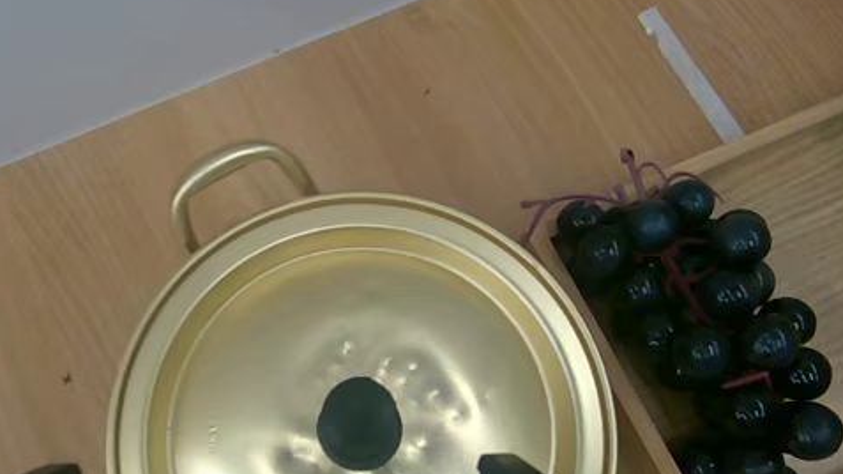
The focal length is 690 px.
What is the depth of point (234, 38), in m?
0.335
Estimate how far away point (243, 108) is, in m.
0.351
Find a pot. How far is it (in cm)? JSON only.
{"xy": [281, 377], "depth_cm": 23.9}
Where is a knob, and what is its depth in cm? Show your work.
Pixel: (359, 421)
Opposite edges: (317, 424), (402, 424)
Size in pixels = 402 - 317 = 85 px
Real size ~ 2.6 cm
Depth = focal length * real size / size in pixels = 690 * 2.6 / 85 = 21.1 cm
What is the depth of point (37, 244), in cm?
33.2
